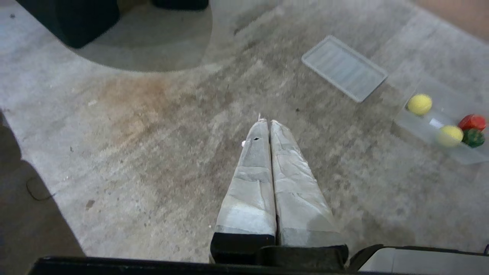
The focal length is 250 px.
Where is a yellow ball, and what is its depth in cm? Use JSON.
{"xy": [420, 103], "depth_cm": 78.6}
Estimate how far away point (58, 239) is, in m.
0.65
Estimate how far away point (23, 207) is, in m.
0.68
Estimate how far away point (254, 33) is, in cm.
98.5
